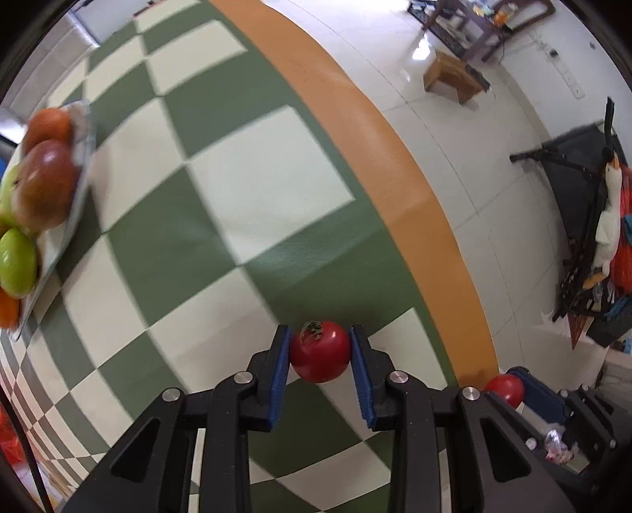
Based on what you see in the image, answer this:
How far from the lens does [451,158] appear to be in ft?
2.908

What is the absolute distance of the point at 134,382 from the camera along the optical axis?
5.07 inches

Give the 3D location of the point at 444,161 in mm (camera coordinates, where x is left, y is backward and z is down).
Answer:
(-555, -883, -470)

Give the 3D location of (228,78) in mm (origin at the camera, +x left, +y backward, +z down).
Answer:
(65, -126, -138)

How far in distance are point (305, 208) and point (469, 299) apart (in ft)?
0.418

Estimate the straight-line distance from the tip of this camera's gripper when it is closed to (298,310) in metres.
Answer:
0.017

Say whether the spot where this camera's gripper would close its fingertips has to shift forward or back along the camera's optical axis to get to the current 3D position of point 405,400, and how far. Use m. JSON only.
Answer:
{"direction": "back", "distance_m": 0.066}

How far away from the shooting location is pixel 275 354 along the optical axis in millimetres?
93

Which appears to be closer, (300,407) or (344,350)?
(344,350)

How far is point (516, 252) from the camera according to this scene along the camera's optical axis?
94.0cm

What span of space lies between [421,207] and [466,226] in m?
0.966

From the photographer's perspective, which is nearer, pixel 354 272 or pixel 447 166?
pixel 354 272

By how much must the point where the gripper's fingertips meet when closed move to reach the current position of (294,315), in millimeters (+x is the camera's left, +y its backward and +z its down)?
(13, -7, -8)

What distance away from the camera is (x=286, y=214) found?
13.5cm

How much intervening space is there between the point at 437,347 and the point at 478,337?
1.54 inches

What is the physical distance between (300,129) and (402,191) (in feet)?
0.245

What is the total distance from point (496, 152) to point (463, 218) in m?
0.503

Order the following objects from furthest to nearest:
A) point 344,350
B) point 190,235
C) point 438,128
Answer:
point 438,128, point 190,235, point 344,350

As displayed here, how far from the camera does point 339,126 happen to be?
0.440 ft

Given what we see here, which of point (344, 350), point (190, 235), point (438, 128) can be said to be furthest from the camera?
point (438, 128)

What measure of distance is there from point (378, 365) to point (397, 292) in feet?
0.216

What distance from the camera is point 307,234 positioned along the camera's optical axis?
0.137 metres

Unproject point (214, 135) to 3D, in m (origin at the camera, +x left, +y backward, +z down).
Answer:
(0.067, -0.128, -0.085)

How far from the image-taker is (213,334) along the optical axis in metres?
0.134

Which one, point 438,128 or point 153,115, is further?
point 438,128

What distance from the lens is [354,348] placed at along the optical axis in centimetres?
10.5

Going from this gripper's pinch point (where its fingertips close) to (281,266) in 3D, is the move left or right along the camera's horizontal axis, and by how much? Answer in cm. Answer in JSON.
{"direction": "left", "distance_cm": 2.1}
